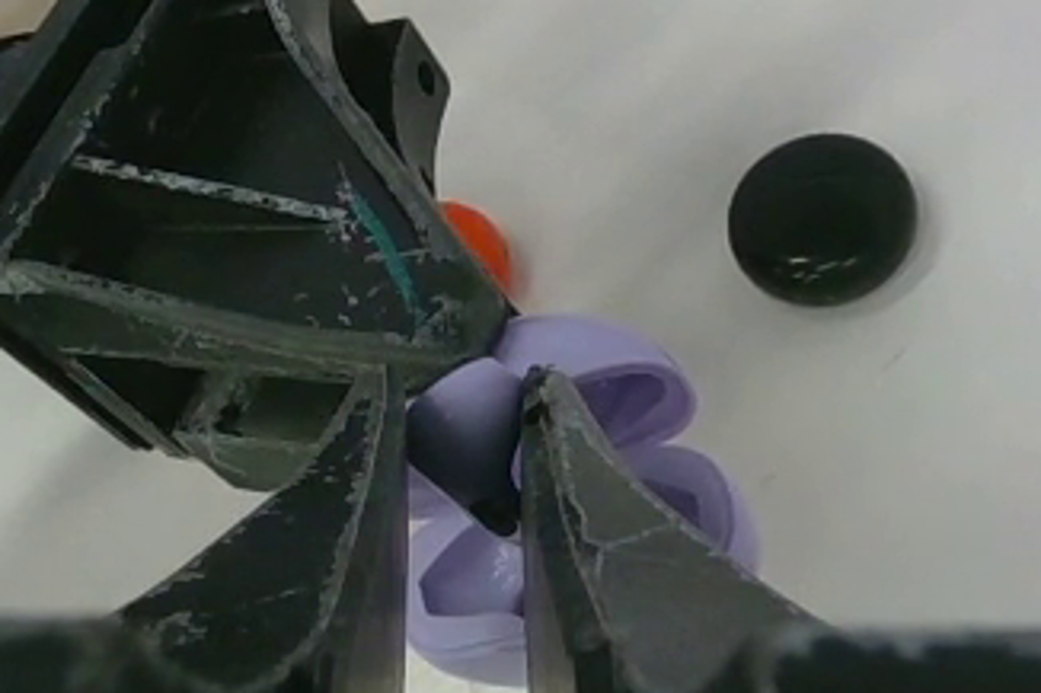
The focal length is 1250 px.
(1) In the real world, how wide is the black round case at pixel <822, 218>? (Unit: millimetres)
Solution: It's about 48 mm across.
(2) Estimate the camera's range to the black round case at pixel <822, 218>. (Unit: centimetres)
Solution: 32.1 cm, roughly.
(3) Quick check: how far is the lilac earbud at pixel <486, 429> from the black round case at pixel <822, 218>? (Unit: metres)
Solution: Close to 0.204 m.
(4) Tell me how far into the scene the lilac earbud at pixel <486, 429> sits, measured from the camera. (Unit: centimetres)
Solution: Roughly 13.9 cm from the viewpoint.
